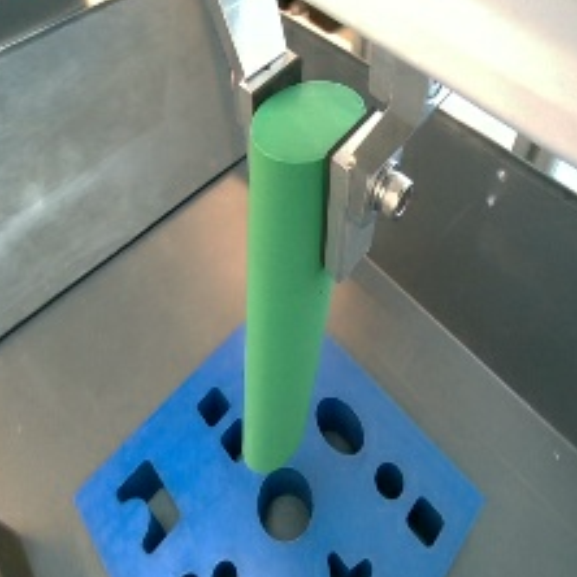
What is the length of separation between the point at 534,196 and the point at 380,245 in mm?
170

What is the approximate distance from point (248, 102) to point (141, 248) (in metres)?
0.43

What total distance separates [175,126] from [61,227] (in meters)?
0.19

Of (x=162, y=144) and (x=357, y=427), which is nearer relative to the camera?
(x=357, y=427)

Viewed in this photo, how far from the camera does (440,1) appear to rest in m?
0.07

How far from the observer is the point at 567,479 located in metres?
0.36

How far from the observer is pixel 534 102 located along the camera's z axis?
67 mm

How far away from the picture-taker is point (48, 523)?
356 millimetres

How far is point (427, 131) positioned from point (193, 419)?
0.30m

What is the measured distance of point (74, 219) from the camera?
53.8cm

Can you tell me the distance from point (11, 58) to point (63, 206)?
0.620 feet

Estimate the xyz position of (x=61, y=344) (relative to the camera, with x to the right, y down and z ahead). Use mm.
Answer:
(-255, 47, 450)

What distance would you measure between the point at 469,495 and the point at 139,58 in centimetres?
58.9

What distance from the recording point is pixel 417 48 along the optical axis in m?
0.08

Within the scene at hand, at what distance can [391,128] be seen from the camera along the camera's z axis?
10.7 cm

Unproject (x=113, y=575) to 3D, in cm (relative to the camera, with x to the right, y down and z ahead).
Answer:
(-12.9, 15.8, 29.0)

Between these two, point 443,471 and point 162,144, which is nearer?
point 443,471

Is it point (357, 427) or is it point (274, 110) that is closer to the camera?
point (274, 110)

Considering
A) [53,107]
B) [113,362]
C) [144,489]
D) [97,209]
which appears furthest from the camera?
[53,107]

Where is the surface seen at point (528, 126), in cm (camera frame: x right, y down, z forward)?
(4.1, -2.1, 6.9)

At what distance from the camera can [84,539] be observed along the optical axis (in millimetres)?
348

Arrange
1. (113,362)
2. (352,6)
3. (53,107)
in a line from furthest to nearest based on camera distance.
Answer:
(53,107)
(113,362)
(352,6)

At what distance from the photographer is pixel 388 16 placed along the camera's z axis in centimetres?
7.9
